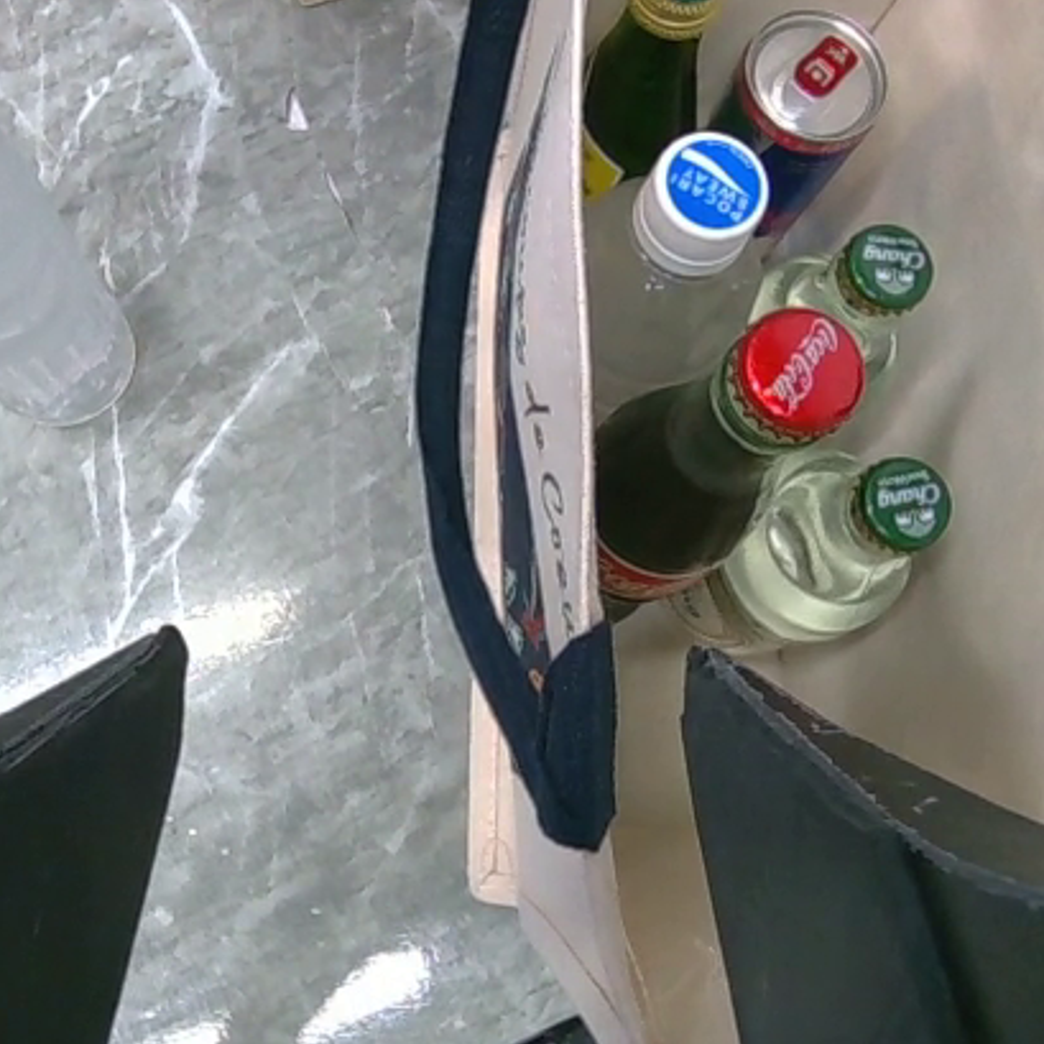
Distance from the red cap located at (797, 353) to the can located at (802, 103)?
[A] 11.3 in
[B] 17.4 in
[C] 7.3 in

[C] 7.3 in

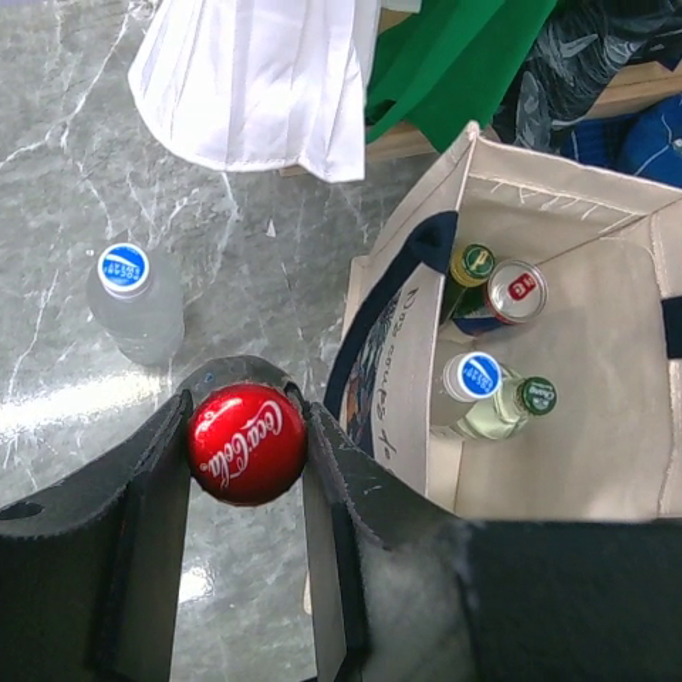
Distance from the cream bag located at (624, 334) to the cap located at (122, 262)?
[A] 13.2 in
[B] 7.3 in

[A] 13.2 in

